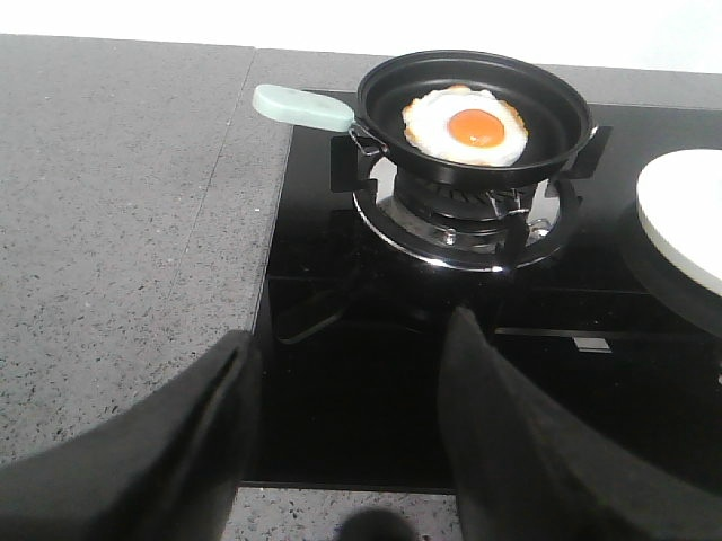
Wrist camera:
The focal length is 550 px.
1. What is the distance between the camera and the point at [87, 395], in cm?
31.6 cm.
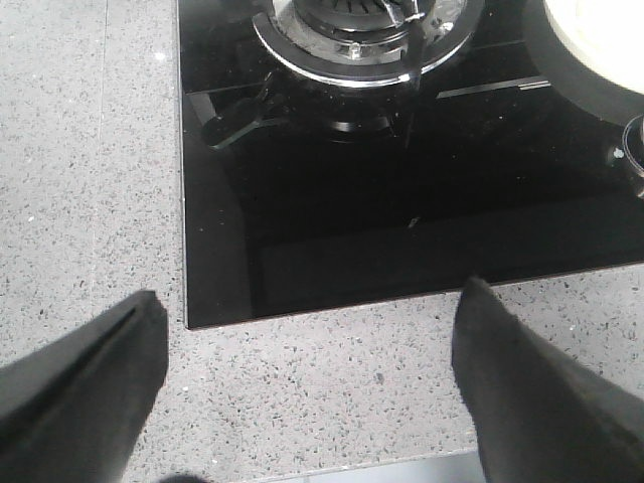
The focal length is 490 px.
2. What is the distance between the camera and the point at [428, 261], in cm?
30.5 cm.
